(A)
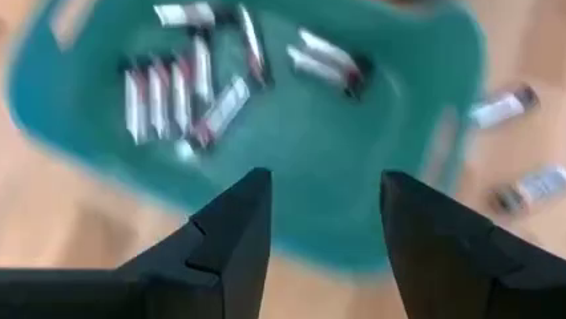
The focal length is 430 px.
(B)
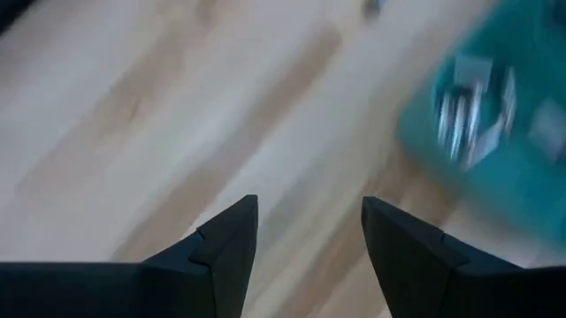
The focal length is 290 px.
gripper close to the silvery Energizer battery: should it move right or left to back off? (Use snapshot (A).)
Left.
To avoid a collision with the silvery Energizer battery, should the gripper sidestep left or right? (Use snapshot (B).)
Left.
